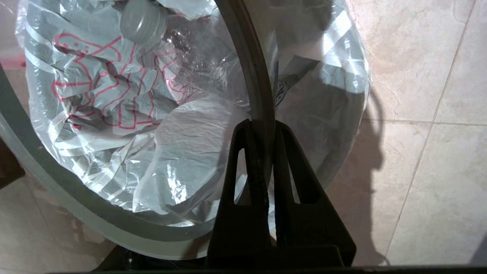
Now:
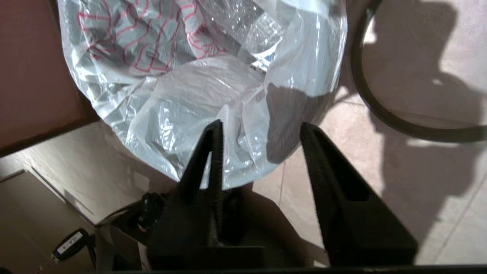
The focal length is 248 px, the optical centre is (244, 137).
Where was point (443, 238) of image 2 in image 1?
[395, 214]
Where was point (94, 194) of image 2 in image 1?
[23, 264]
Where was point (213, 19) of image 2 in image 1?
[192, 64]
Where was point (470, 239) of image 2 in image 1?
[413, 209]
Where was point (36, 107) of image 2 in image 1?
out of view
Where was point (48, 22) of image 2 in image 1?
out of view
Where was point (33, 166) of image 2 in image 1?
out of view
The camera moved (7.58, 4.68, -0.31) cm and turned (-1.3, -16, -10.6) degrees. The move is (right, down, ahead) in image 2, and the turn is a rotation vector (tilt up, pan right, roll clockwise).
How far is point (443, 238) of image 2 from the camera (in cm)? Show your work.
Same point in image 1: (395, 214)
Lens distortion: small
Corrected for the turn = (395, 214) rotated by (1.3, 16, 10.6) degrees = (488, 266)
Parallax in x = 488 - 443 = 45 px
Pixels from centre = 488 - 244 = 244 px
Depth = (focal length · move right - pixels from centre · move ahead) / parallax = (248 · 7.58 - 244 · (-0.31)) / 45 = (1879.84 - (-75.64)) / 45 = 1955.48 / 45 = 43.5 cm
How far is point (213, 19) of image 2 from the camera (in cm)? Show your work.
Same point in image 1: (192, 64)
Lens distortion: small
Corrected for the turn = (192, 64) rotated by (1.3, 16, 10.6) degrees = (276, 57)
Parallax in x = 276 - 213 = 63 px
Pixels from centre = 276 - 244 = 32 px
Depth = (focal length · move right - pixels from centre · move ahead) / parallax = (248 · 7.58 - 32 · (-0.31)) / 63 = (1879.84 - (-9.92)) / 63 = 1889.76 / 63 = 30.0 cm
